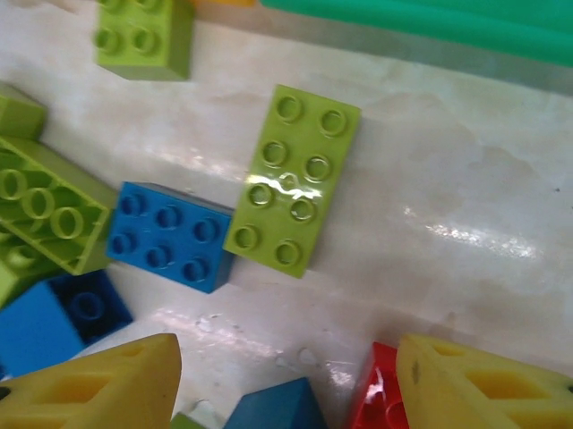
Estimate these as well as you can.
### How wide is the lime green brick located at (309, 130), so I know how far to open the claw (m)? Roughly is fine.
Around 0.03 m across.

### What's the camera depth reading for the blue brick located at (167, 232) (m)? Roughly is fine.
I'd say 0.14 m.

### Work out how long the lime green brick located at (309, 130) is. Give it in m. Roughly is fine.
0.06 m end to end.

